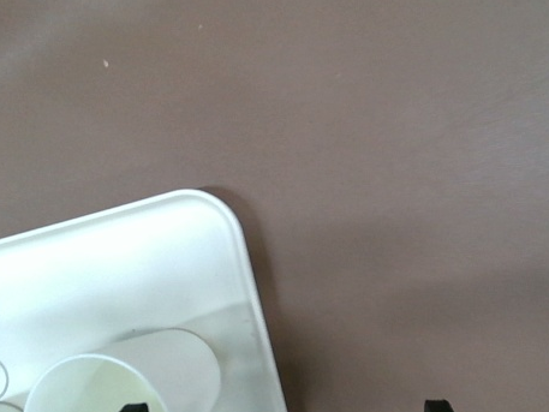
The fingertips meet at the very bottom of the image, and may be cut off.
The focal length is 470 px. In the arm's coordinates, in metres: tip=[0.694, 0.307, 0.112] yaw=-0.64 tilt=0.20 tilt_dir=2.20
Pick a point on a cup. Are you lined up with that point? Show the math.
Cup: pixel (166, 369)
Where the gripper would land: (334, 330)
Offset right in the picture ~ -0.076 m
Offset up in the picture ~ -0.008 m
Picture right, in the arm's axes = (cos(yaw), sin(yaw)) = (cos(-0.64), sin(-0.64)) = (0.802, -0.597)
Picture up, in the arm's axes = (-sin(yaw), cos(yaw)) = (0.597, 0.802)
Move = offset right * picture right + offset up * picture up = -0.076 * (0.802, -0.597) + (-0.008) * (0.597, 0.802) = (-0.066, 0.039) m
Target = tip + move = (0.694, 0.307) + (-0.066, 0.039) = (0.628, 0.346) m
Distance to move = sqrt((-0.066)**2 + 0.039**2) = 0.077 m
Lined up (within 0.02 m)? 0.077 >= 0.02, so no
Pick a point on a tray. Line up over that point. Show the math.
Tray: pixel (35, 298)
Where the gripper would land: (334, 330)
Offset right in the picture ~ -0.196 m
Offset up in the picture ~ 0.016 m
Picture right, in the arm's axes = (cos(yaw), sin(yaw)) = (cos(-0.64), sin(-0.64)) = (0.802, -0.597)
Picture up, in the arm's axes = (-sin(yaw), cos(yaw)) = (0.597, 0.802)
Move = offset right * picture right + offset up * picture up = -0.196 * (0.802, -0.597) + 0.016 * (0.597, 0.802) = (-0.148, 0.130) m
Target = tip + move = (0.694, 0.307) + (-0.148, 0.130) = (0.546, 0.437) m
Distance to move = sqrt((-0.148)**2 + 0.130**2) = 0.197 m
Lined up to begin with (within 0.02 m)? 0.197 >= 0.02, so no
